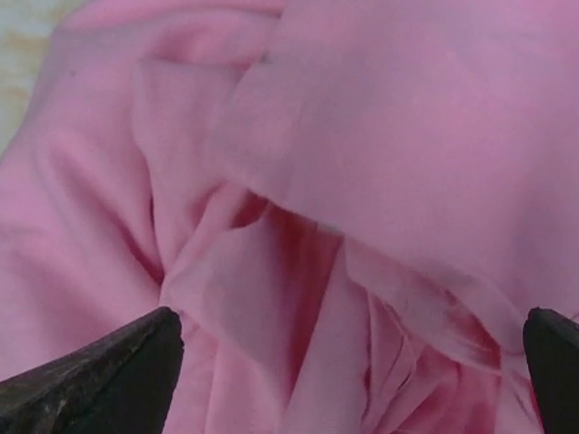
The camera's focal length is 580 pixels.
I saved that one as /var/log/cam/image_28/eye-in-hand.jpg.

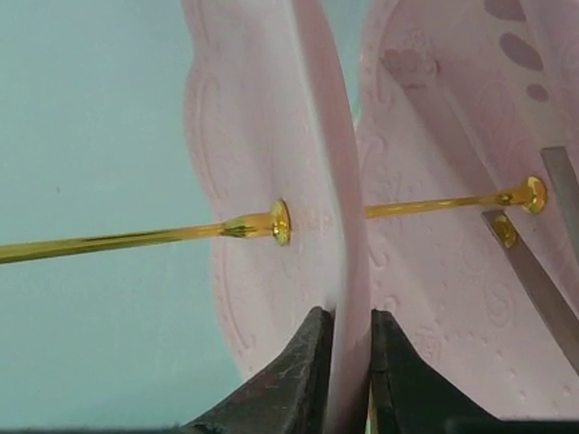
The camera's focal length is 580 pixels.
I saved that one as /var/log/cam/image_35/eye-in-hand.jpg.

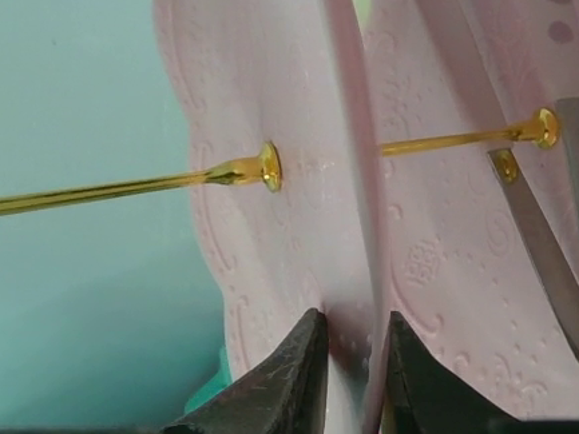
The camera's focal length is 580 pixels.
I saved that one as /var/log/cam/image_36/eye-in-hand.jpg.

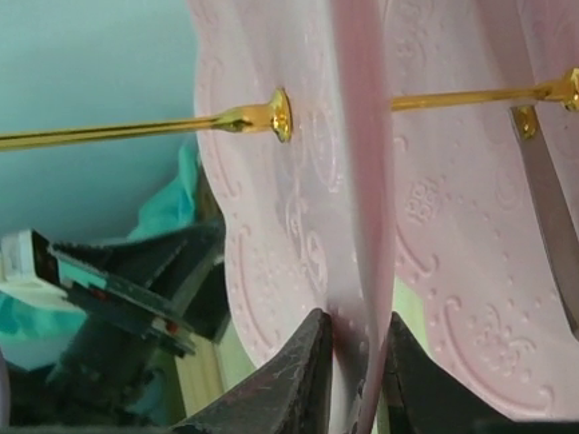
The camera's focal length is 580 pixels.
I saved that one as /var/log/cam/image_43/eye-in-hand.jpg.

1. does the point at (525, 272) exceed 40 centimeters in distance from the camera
no
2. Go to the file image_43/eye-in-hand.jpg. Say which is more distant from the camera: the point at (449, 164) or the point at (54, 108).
The point at (54, 108) is deeper.
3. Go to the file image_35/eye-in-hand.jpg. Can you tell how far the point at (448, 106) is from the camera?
The point at (448, 106) sits about 23.3 centimeters away.
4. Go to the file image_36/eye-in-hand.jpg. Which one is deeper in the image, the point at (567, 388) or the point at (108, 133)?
My answer is the point at (108, 133).
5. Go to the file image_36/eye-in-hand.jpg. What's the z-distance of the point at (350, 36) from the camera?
Depth: 12.0 centimeters.
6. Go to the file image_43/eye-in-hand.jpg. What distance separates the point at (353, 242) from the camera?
Somewhere near 11.7 centimeters.
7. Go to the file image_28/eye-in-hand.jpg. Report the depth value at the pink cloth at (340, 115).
It's 17.5 centimeters away.
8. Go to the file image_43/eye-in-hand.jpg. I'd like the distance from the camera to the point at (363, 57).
Looks like 11.3 centimeters.
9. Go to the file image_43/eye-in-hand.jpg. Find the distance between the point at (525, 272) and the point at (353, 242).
Around 13.3 centimeters, point to point.
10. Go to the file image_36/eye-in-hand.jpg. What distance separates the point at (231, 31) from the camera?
Depth: 16.9 centimeters.
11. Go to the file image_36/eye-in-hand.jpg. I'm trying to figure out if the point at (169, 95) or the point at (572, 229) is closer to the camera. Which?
Should be the point at (572, 229).
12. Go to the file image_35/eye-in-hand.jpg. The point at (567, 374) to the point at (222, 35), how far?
Somewhere around 16.7 centimeters.
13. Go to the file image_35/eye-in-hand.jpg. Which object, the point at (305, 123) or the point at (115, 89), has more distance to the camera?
My answer is the point at (115, 89).
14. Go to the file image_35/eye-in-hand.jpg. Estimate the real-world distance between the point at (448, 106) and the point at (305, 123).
About 10.6 centimeters, straight-line.
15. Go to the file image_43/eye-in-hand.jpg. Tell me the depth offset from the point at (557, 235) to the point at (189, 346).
The gap is 24.5 centimeters.
